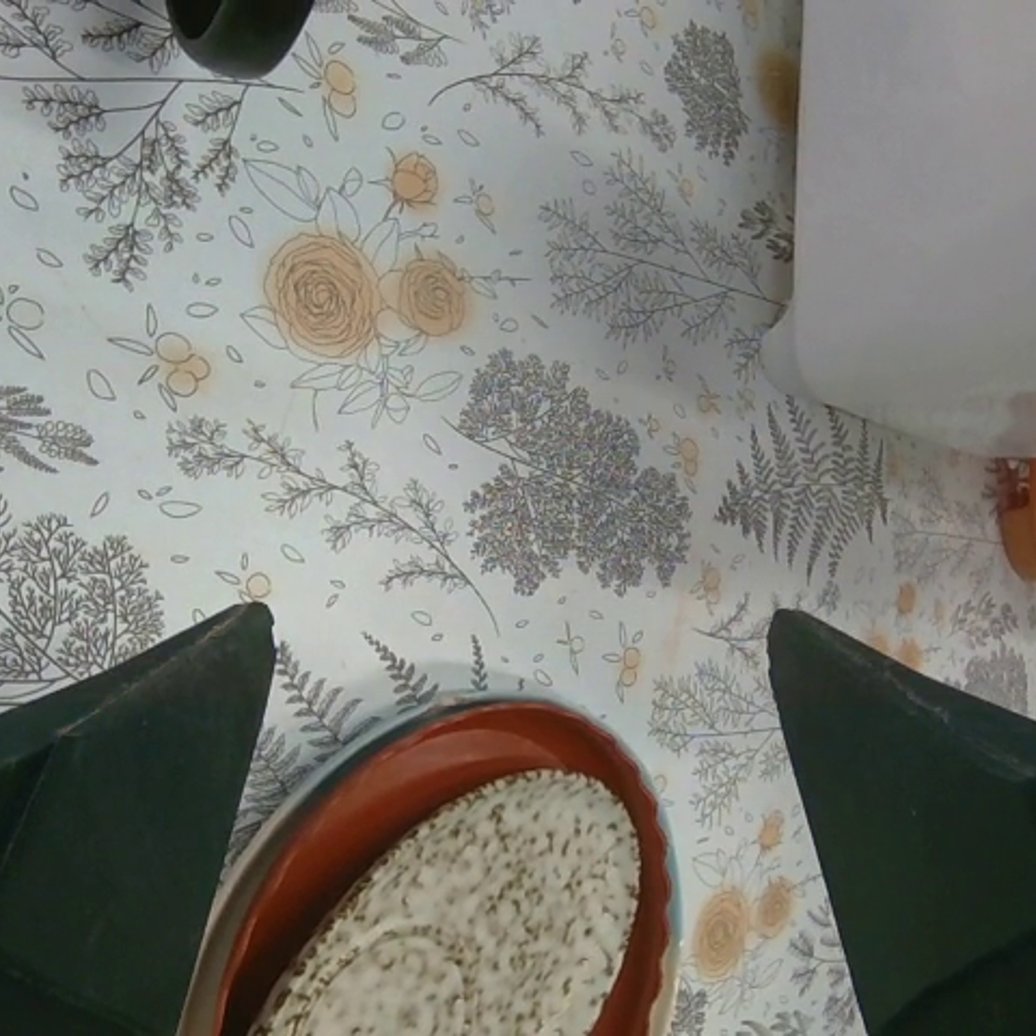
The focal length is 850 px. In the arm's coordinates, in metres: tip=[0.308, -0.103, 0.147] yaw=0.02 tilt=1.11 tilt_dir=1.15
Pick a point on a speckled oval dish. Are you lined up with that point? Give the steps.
Speckled oval dish: pixel (378, 788)
Going straight down, the gripper lands at: (232, 608)
Offset right in the picture ≈ 0.039 m
Offset up in the picture ≈ -0.054 m
Picture right, in the arm's axes = (cos(yaw), sin(yaw)) = (cos(0.02), sin(0.02)) = (1.000, 0.020)
Picture up, in the arm's axes = (-sin(yaw), cos(yaw)) = (-0.020, 1.000)
Move = offset right × picture right + offset up × picture up = 0.039 × (1.000, 0.020) + (-0.054) × (-0.020, 1.000) = (0.040, -0.053) m
New position = tip + move = (0.308, -0.103) + (0.040, -0.053) = (0.348, -0.156) m
Distance to move = √(0.040² + (-0.053)²) = 0.066 m
Lined up (within 0.02 m)? 0.066 ≥ 0.02, so no
